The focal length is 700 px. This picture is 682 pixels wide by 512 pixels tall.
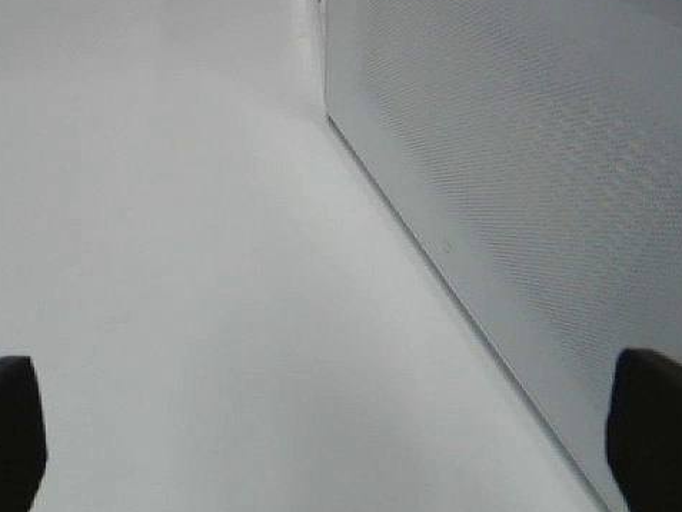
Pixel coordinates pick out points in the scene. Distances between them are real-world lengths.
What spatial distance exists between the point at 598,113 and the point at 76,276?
346mm

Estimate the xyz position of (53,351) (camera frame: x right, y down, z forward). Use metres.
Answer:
(-0.177, 0.058, 0.437)

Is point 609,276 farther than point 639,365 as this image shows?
Yes

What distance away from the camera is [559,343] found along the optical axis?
370mm

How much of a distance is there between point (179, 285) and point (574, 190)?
267 mm

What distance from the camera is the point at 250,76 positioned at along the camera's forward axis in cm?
61.8

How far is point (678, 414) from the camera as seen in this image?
0.103 meters

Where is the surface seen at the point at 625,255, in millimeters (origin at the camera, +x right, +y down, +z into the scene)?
(119, 0, 299)

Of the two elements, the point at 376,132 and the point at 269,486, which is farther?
the point at 376,132

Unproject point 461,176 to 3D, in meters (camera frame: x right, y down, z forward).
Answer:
(0.069, -0.046, 0.403)

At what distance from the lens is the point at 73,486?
38.4cm

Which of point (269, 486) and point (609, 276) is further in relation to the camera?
point (269, 486)

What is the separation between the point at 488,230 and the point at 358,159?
0.594ft

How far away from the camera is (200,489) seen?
0.384m

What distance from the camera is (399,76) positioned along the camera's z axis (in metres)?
0.434

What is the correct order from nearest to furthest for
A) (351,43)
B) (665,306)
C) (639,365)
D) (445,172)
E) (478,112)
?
(639,365), (665,306), (478,112), (445,172), (351,43)

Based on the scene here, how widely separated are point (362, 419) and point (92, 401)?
158 mm

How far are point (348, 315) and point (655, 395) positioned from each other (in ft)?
1.151

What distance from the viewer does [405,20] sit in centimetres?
40.5

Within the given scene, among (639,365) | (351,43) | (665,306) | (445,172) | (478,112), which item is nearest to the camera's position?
(639,365)

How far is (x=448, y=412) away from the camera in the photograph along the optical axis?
415 millimetres

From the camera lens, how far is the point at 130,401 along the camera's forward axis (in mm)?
416

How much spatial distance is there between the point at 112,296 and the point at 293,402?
0.144 metres
